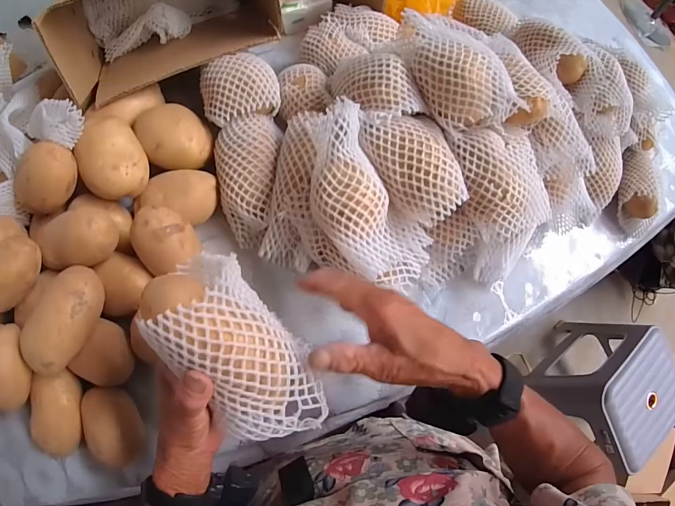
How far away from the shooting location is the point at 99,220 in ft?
1.115

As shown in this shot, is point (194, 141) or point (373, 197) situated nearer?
point (373, 197)

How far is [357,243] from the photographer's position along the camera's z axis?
0.368 metres

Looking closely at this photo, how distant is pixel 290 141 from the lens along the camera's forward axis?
417 mm

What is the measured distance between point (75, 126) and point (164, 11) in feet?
0.675

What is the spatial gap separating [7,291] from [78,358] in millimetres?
104

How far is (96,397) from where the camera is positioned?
13.59 inches

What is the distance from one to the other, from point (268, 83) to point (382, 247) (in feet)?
0.770

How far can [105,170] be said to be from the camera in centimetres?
36.5

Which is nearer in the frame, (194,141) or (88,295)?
(88,295)

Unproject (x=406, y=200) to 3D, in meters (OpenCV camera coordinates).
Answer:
(0.067, -0.051, 0.379)

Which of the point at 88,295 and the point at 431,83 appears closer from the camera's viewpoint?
the point at 88,295

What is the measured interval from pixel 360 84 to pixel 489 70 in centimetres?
13.5

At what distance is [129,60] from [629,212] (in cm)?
76.2

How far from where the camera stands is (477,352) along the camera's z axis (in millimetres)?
284

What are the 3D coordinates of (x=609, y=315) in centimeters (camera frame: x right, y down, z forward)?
(102.4, 23.1, 122.5)

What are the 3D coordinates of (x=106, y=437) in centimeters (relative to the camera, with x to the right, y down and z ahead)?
(-23.0, 19.1, 32.5)

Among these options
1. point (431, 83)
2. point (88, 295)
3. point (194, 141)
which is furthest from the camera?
point (194, 141)

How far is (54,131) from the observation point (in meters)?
0.336

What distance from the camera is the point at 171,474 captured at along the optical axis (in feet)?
0.860

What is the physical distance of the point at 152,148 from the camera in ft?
1.360

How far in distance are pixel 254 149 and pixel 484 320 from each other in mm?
329

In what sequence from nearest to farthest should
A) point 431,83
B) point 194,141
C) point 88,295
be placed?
point 88,295
point 431,83
point 194,141
